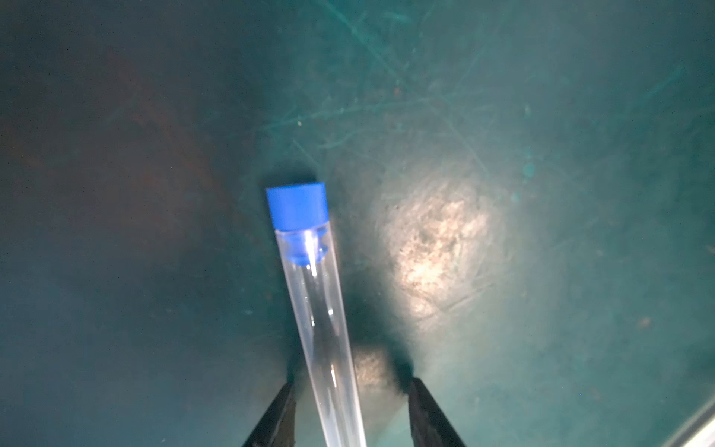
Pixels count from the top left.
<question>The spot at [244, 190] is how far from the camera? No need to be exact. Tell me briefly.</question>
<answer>I'd estimate 7 cm.</answer>
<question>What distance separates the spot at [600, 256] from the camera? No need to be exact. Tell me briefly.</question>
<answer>Somewhere near 9 cm.</answer>
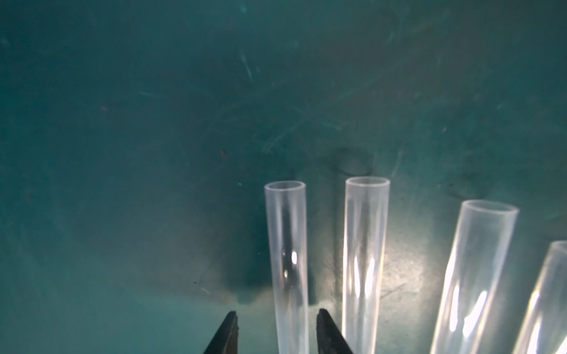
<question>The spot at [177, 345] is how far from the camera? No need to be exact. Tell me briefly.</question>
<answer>I'd estimate 11 cm.</answer>
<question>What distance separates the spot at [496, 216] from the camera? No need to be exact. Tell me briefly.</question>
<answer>Somewhere near 9 cm.</answer>
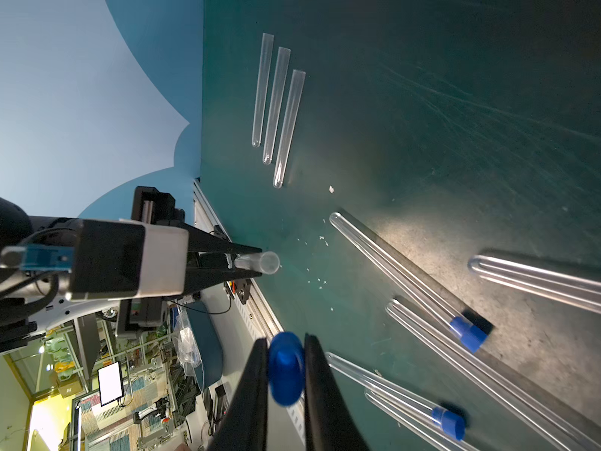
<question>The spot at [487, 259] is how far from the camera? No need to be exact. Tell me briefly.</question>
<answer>I'd estimate 19 cm.</answer>
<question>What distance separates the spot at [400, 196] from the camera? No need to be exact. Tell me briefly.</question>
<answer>Somewhere near 23 cm.</answer>
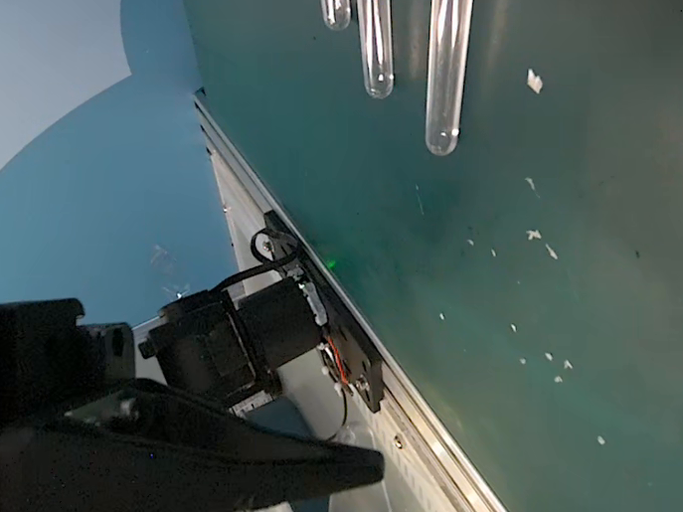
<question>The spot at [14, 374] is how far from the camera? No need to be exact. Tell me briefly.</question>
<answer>I'd estimate 15 cm.</answer>
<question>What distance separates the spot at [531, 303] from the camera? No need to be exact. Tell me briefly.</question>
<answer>Somewhere near 28 cm.</answer>
